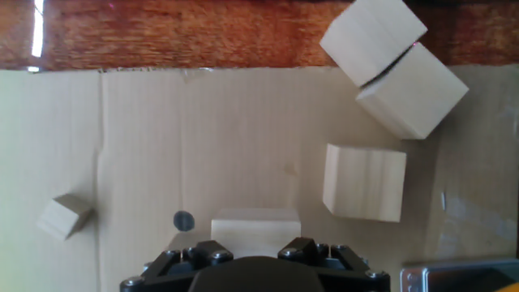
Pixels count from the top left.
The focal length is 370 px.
Prompt: Were the photo printed and hung upside down on a wall, which of the plain pale wooden cube seen at x=365, y=171 or the block seen at x=409, y=100 would be seen nearer the floor?
Response: the block

Prompt: Would the test x < width / 2 evaluate to true for the block seen at x=409, y=100?
Response: no

